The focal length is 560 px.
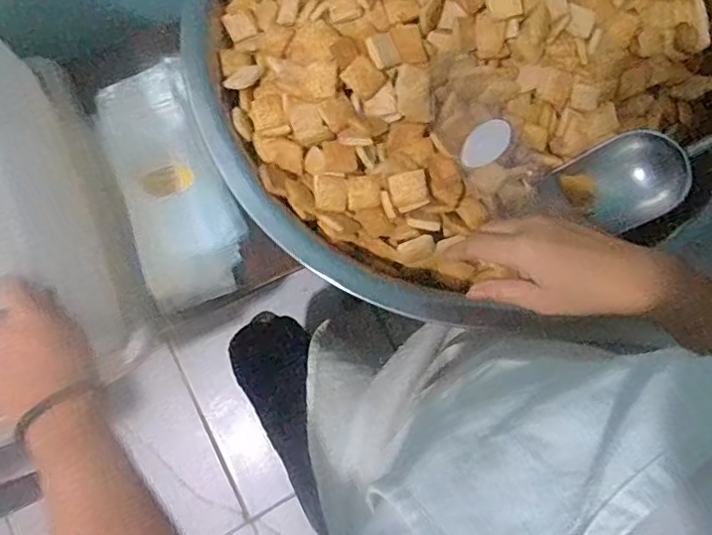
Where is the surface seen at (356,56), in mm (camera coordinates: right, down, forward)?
(0, -212, 537)

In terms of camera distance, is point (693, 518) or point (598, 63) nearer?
point (693, 518)

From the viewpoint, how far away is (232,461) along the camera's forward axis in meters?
1.18

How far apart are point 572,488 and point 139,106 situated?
0.68 m

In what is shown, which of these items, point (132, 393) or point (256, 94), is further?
point (132, 393)

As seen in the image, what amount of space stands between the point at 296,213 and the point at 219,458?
0.76 meters

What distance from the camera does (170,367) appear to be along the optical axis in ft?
3.87

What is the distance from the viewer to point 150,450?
1147 millimetres

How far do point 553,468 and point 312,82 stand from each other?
41.3cm

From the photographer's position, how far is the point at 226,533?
3.771 ft

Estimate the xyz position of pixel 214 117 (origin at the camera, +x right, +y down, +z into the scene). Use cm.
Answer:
(-14.4, -15.8, 57.0)

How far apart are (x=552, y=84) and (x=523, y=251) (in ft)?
0.97

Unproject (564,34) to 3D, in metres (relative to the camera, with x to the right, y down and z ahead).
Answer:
(0.225, -0.254, 0.575)

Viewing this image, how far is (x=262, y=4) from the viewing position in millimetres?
603

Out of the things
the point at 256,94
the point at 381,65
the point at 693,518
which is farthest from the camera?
the point at 256,94

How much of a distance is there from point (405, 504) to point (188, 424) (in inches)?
37.76

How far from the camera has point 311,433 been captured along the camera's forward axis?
0.61 meters

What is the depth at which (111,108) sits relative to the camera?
2.401 feet

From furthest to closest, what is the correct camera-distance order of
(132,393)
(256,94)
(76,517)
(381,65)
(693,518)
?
(132,393) → (256,94) → (381,65) → (76,517) → (693,518)

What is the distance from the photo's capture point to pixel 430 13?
545 millimetres

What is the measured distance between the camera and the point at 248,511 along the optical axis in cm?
116.5

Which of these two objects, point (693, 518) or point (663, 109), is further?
point (663, 109)

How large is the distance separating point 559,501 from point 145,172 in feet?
2.06
